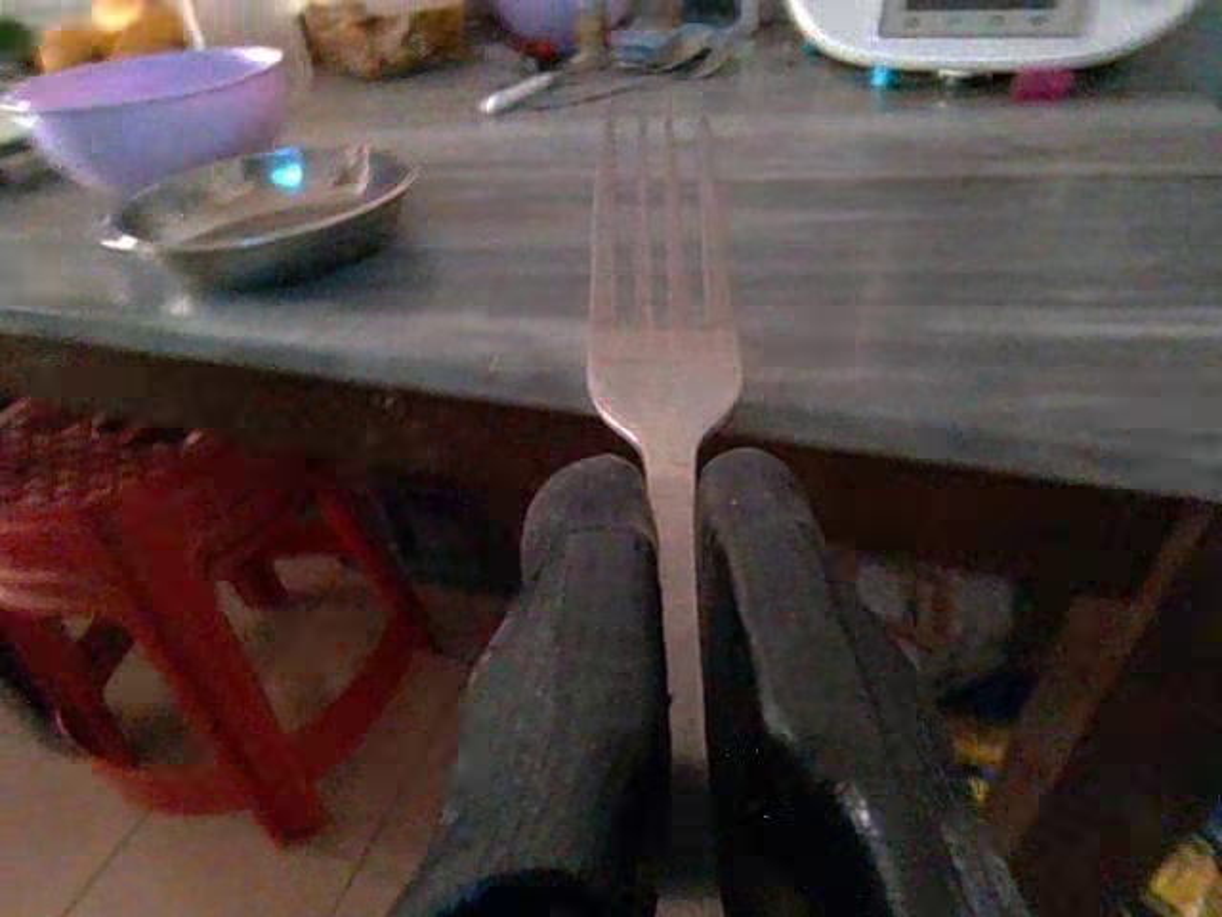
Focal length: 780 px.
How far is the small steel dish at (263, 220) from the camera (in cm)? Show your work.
Physical size: about 12.7 cm
Endpoints: (119, 250), (405, 191)
Size in the image = sqrt((405 - 119)^2 + (250 - 191)^2) = 292 px
Distance = focal length * physical size / size in the image = 780 * 12.7 / 292 = 33.9 cm
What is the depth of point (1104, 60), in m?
0.485
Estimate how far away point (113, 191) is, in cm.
42.5
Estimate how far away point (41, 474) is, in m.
0.652
